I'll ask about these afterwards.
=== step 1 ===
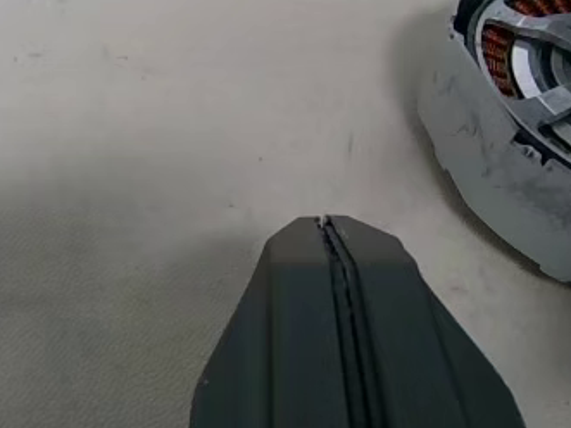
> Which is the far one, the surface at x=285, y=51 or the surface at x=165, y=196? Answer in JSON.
{"estimate": "surface at x=285, y=51"}
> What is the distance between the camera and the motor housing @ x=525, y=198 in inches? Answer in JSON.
{"estimate_in": 5.4}
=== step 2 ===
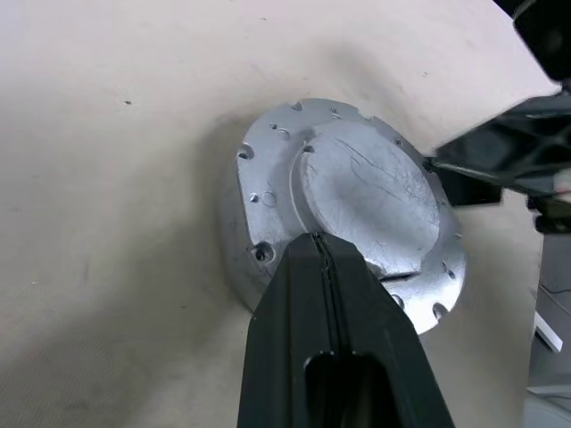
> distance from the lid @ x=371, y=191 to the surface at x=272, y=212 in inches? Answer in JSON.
{"estimate_in": 1.5}
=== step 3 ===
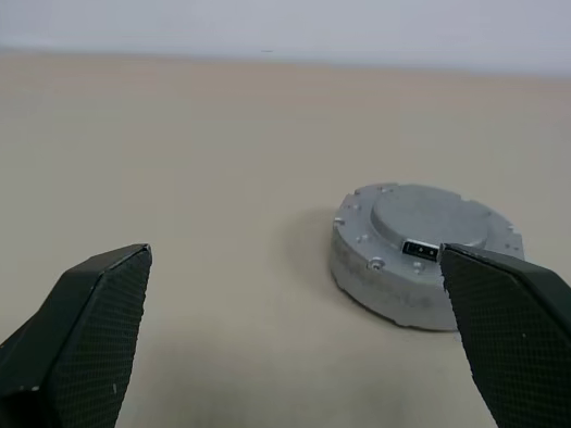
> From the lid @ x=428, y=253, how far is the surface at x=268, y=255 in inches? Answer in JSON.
{"estimate_in": 3.3}
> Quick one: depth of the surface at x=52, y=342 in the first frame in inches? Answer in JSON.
{"estimate_in": 4.6}
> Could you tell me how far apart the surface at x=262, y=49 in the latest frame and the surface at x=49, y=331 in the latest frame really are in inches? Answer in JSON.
{"estimate_in": 21.7}
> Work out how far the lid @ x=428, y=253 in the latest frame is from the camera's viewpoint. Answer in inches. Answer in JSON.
{"estimate_in": 7.1}
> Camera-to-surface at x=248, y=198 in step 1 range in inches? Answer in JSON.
{"estimate_in": 5.5}
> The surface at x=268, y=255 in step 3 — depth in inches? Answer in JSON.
{"estimate_in": 9.1}
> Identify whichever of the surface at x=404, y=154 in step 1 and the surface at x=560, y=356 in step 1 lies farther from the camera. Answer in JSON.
{"estimate": "surface at x=404, y=154 in step 1"}
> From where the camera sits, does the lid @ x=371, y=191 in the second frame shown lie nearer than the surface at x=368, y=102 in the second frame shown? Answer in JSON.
{"estimate": true}
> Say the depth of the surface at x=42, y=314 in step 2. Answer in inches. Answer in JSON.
{"estimate_in": 3.8}
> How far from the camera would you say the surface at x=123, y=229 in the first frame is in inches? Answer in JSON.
{"estimate_in": 5.2}
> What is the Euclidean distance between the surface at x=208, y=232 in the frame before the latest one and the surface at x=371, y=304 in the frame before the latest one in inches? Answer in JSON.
{"estimate_in": 3.1}
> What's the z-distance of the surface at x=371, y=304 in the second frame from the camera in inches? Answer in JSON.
{"estimate_in": 2.5}
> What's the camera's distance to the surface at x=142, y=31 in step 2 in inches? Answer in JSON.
{"estimate_in": 6.2}
